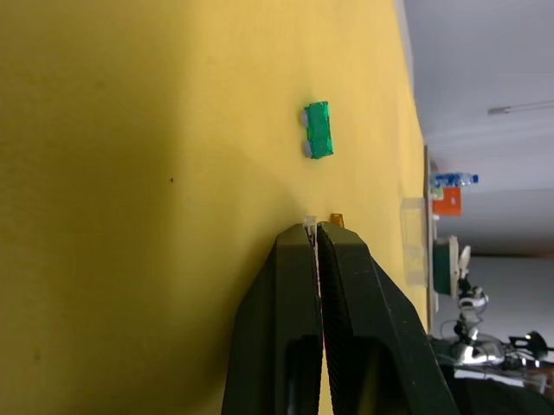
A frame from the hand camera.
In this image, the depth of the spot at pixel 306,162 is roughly 117 mm.
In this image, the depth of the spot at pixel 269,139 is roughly 94 mm.
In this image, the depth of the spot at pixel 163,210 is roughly 62 mm.
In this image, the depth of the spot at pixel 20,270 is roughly 44 mm.
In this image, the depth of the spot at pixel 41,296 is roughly 46 mm.
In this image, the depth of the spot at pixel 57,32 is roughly 46 mm.
